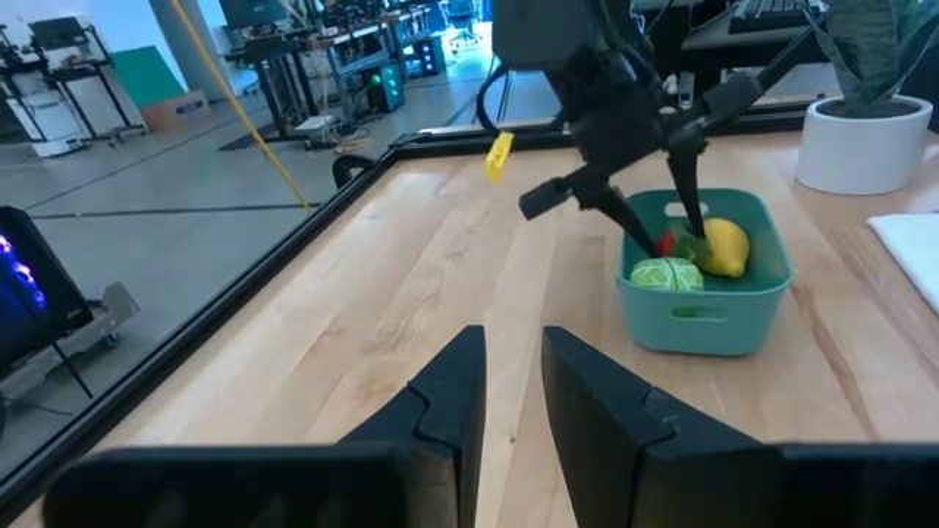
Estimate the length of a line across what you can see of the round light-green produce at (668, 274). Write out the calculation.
True size: about 4.8 cm
Opposite edges: (631, 274), (700, 274)
Apparent size = 700 - 631 = 69 px
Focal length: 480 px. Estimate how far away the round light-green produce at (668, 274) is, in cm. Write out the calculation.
Depth = focal length * true size / apparent size = 480 * 4.8 / 69 = 33.4 cm
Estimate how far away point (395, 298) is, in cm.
44.6
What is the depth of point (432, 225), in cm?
57.2
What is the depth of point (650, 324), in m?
0.317
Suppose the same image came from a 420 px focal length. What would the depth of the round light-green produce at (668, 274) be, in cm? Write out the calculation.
Depth = focal length * true size / apparent size = 420 * 4.8 / 69 = 29.2 cm
